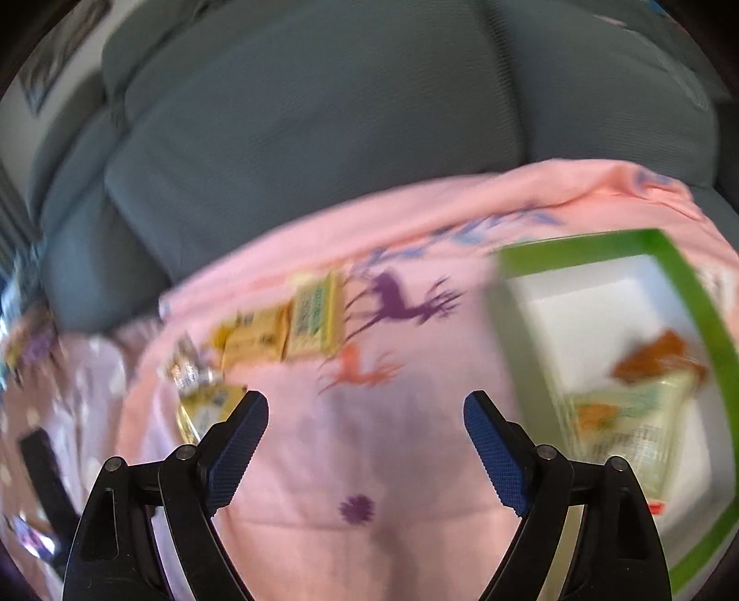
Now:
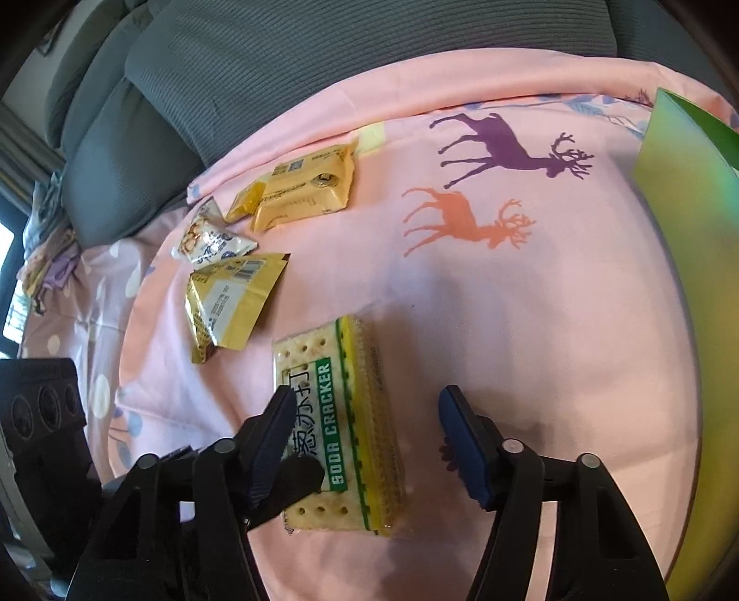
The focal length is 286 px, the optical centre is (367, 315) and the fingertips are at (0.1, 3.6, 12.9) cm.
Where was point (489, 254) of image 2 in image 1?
[369, 391]
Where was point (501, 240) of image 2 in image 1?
[378, 381]
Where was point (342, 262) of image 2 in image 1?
[281, 399]
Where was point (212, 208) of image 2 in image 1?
[187, 343]
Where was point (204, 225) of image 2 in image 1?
[184, 357]
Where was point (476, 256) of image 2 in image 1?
[360, 394]
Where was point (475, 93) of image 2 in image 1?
[379, 241]
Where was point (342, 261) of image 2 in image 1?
[280, 398]
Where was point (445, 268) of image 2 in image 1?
[341, 403]
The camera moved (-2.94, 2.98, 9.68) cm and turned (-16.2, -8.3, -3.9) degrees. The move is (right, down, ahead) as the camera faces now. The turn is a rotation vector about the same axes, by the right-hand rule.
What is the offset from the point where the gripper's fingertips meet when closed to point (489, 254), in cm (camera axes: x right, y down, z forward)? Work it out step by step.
Match in image 1: (369, 391)
Lens distortion: too large to triangulate
Depth by eye: about 13.2 cm
Right of the camera: about 6.2 cm
Down from the camera: about -3.1 cm
From the fingertips = (right, down, depth) - fingertips = (6.2, -3.1, 13.2) - (0.1, 3.6, 12.9) = (6.1, -6.7, 0.3) cm
If I closed now, would that point be between the fingertips? no
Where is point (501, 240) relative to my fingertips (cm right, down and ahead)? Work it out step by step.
Match in image 1: (378, 381)
Lens distortion: too large to triangulate
Depth by eye: about 13.2 cm
Right of the camera: about 6.9 cm
Down from the camera: about -3.9 cm
From the fingertips = (right, down, depth) - fingertips = (6.9, -3.9, 13.2) - (0.1, 3.6, 12.9) = (6.8, -7.5, 0.3) cm
If I closed now, would that point be between the fingertips? no
